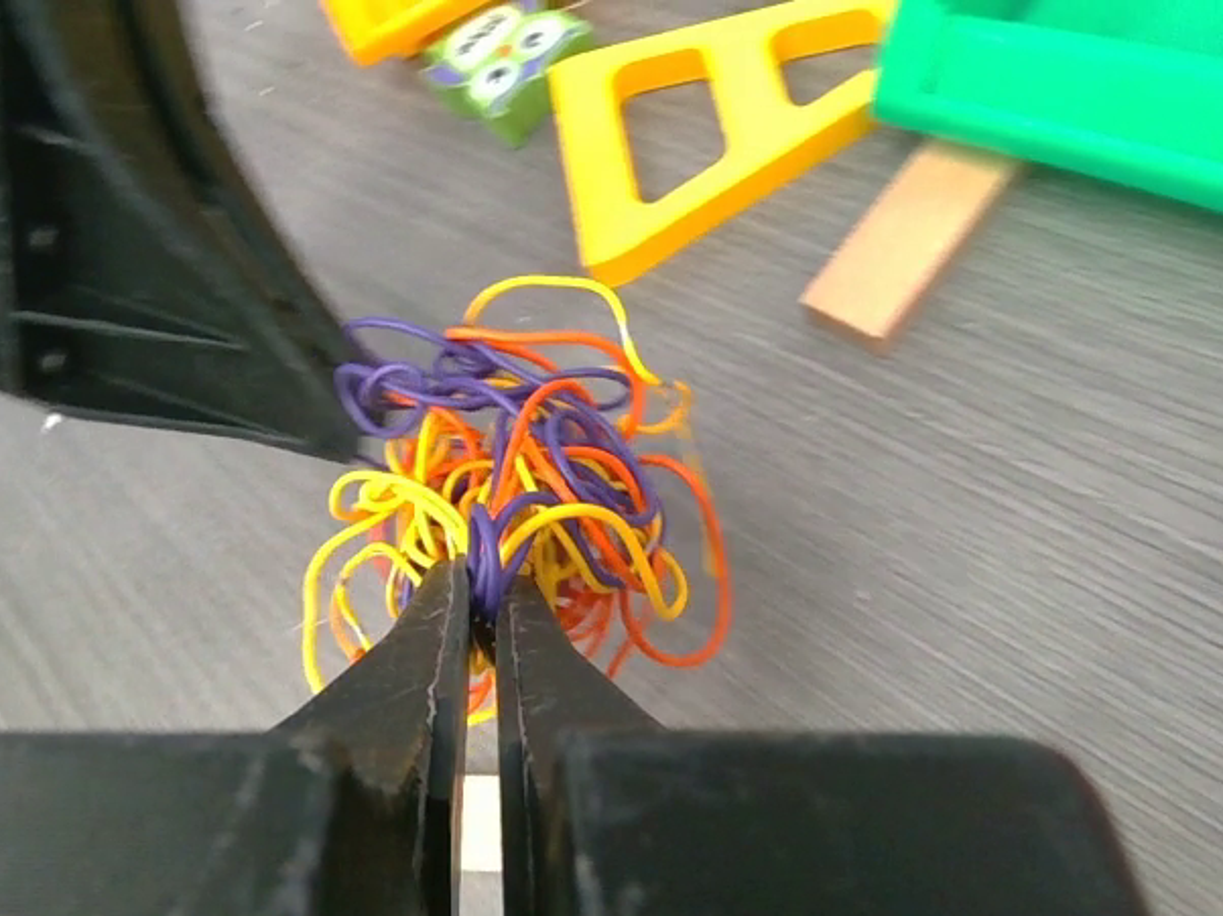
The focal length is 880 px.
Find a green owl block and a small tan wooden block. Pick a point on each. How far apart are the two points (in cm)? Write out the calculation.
Green owl block: at (492, 59), depth ~ 33.6 cm
Small tan wooden block: at (880, 273), depth ~ 24.4 cm
Difference across the image ~ 15.2 cm
Depth difference = 33.6 - 24.4 = 9.2 cm
Straight-line distance = sqrt(difference across the image**2 + depth difference**2) = sqrt(15.2**2 + 9.2**2) = 17.8 cm
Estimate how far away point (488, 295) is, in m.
0.310
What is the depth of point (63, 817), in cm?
3.2
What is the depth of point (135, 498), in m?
0.364
